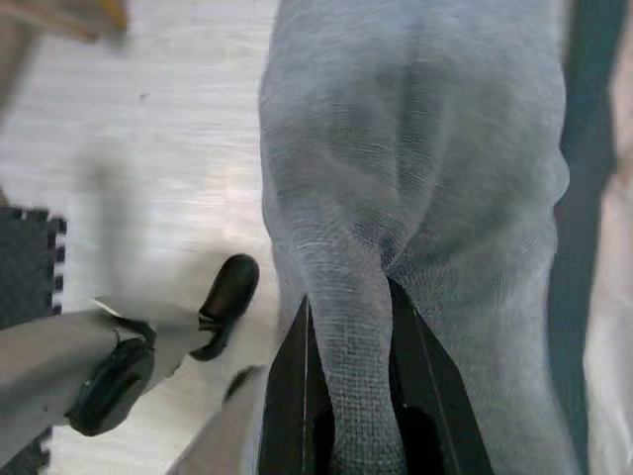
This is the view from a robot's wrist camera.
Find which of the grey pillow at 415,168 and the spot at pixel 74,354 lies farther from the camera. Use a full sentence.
As for the grey pillow at 415,168 and the spot at pixel 74,354, the farther away is the spot at pixel 74,354.
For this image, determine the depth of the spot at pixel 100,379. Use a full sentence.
The z-distance from the camera to the spot at pixel 100,379 is 34.9 cm.
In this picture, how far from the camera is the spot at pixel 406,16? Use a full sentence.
The spot at pixel 406,16 appears at a camera distance of 11.8 cm.
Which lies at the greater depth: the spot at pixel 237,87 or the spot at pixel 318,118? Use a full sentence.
Of the two, the spot at pixel 237,87 and the spot at pixel 318,118, the farther is the spot at pixel 237,87.
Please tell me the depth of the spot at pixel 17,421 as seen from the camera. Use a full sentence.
From the viewpoint of this photo, the spot at pixel 17,421 is 28.3 cm away.
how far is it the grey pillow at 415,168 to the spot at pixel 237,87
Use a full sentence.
Taking depth into account, the grey pillow at 415,168 and the spot at pixel 237,87 are 67.6 cm apart.
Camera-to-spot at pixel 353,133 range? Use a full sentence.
From the lens, the spot at pixel 353,133 is about 10.7 cm away.
